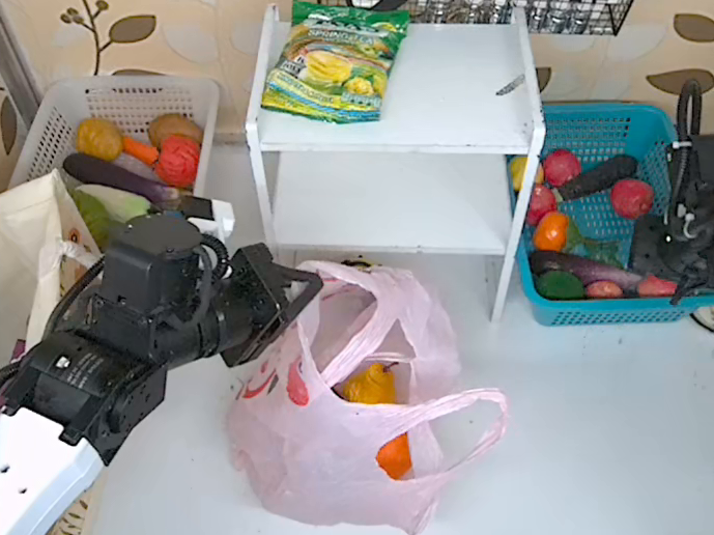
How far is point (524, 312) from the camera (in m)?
1.006
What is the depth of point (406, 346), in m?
0.731
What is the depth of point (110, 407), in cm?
49.3
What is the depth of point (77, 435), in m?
0.476
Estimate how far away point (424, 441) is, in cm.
77.8
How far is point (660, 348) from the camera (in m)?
0.984
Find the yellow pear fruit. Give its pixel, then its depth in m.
(376, 385), 0.880 m
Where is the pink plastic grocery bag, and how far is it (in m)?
(357, 413), 0.657 m
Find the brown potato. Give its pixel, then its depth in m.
(105, 141), 1.140 m
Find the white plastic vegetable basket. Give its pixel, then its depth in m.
(48, 143), 1.115 m
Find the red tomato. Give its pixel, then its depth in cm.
(178, 159), 109.1 cm
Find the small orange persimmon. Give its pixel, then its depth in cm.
(550, 231), 104.5 cm
